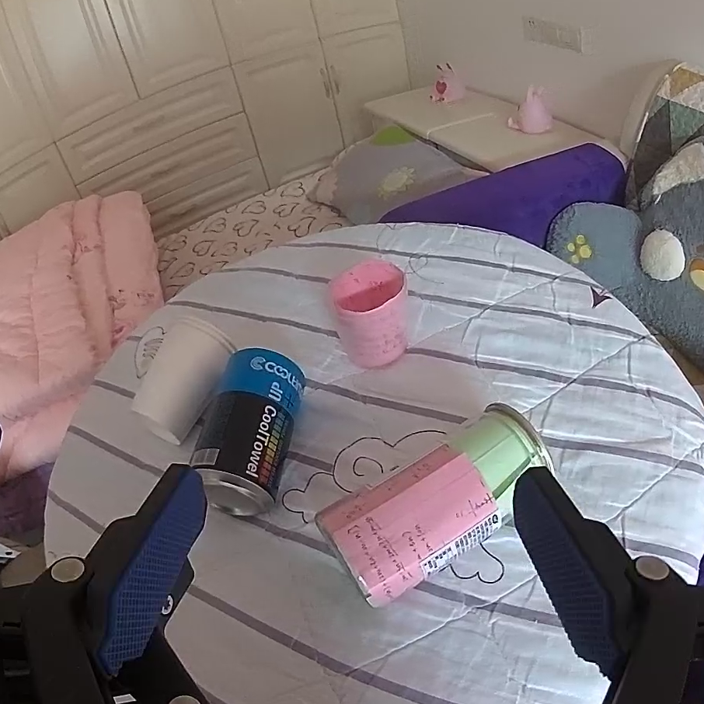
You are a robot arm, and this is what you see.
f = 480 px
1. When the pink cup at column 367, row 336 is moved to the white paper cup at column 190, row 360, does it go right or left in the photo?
left
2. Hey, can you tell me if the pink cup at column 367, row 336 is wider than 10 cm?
nope
